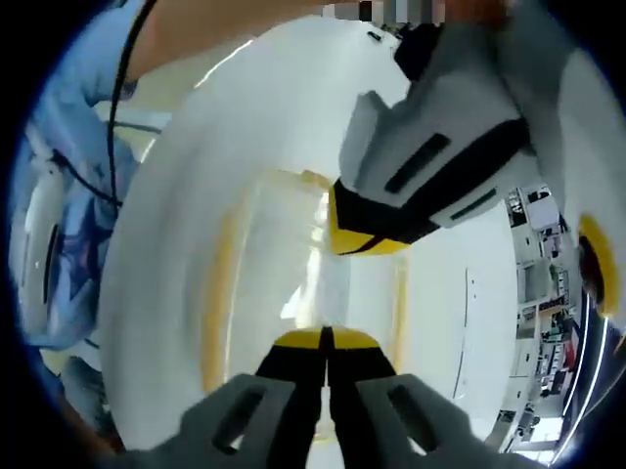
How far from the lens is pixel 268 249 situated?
0.201 meters

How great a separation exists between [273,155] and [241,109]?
9.3 cm

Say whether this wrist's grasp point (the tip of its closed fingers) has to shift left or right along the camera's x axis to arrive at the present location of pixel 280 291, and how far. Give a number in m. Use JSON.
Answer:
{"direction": "left", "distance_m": 0.055}

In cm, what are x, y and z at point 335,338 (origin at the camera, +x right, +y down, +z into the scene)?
(0.6, 5.1, 9.5)

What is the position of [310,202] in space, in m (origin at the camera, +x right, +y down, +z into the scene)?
(-0.017, -0.040, 0.236)

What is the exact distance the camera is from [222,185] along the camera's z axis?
0.195 metres

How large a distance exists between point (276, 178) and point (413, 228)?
0.174 meters

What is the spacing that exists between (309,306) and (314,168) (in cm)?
16.6

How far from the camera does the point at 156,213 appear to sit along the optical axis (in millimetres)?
155

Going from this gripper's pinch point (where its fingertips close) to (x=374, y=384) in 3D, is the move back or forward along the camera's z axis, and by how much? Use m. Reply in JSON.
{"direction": "back", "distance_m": 0.069}

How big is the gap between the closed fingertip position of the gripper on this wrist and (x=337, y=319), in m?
0.093

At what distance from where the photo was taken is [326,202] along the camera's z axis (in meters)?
0.246

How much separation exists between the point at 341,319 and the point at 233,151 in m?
0.230

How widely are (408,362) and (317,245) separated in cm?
21.6

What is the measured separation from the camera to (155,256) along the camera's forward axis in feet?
0.479

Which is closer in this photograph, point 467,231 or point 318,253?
point 318,253

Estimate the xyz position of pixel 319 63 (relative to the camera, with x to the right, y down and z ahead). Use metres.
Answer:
(-0.013, -0.396, 0.343)

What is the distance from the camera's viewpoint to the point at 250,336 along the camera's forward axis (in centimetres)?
17.0

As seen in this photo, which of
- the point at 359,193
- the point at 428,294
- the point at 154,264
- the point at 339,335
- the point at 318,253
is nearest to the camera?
the point at 359,193

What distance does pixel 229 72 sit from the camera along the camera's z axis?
0.767 feet

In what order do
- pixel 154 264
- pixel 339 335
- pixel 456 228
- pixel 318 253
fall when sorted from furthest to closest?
pixel 456 228, pixel 318 253, pixel 154 264, pixel 339 335

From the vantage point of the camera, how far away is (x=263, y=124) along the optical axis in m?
0.236

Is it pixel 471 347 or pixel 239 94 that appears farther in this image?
pixel 471 347

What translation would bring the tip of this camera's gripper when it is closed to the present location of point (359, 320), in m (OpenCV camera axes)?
(0.029, 0.043, 0.097)

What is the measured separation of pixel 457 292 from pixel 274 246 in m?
0.349

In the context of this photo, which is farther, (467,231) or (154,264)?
(467,231)

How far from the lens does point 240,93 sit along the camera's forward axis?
0.764 ft
